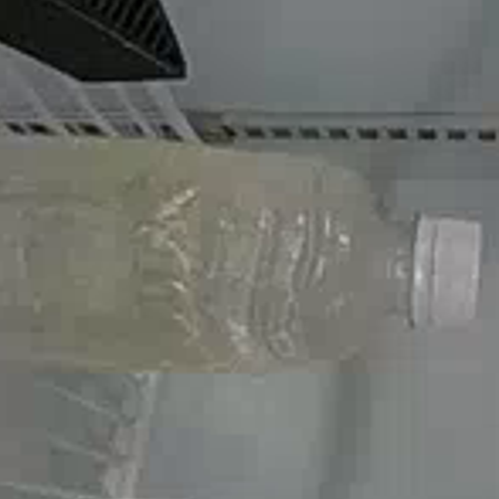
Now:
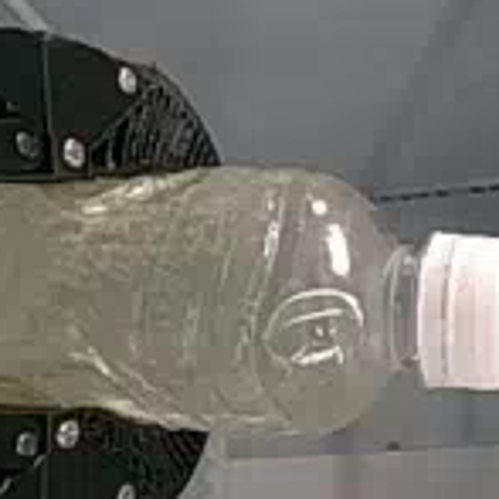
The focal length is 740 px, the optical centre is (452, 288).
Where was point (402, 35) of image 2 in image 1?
out of view
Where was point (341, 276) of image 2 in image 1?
moved
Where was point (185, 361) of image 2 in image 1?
moved
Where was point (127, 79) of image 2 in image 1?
moved
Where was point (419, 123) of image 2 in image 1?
out of view
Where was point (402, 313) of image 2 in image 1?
moved
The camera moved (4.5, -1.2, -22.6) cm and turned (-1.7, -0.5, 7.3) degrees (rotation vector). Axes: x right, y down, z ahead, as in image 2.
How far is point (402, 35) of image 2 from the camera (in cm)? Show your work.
Same point in image 1: out of view, so can't triangulate
Estimated depth ≈ 40.4 cm
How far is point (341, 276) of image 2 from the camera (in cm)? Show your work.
Same point in image 1: it moved, so can't triangulate
Estimated depth ≈ 13.5 cm
